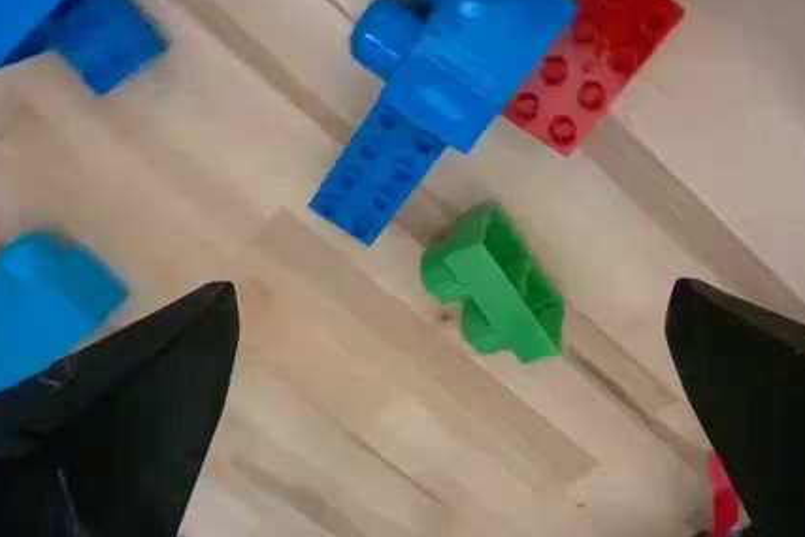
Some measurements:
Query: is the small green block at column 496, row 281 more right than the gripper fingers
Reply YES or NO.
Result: YES
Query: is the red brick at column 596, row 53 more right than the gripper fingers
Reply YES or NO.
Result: YES
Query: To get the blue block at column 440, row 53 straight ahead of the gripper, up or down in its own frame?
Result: up
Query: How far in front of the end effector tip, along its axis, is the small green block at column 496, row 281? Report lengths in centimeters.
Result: ~12.2 cm
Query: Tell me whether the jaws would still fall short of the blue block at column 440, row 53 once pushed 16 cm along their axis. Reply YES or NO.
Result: NO
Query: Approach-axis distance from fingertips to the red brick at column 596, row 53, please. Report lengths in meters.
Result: ~0.117 m
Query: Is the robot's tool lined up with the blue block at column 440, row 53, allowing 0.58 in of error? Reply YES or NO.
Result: NO
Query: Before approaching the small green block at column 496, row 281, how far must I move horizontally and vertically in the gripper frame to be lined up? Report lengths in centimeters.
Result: right: 2.4 cm and down: 5.7 cm
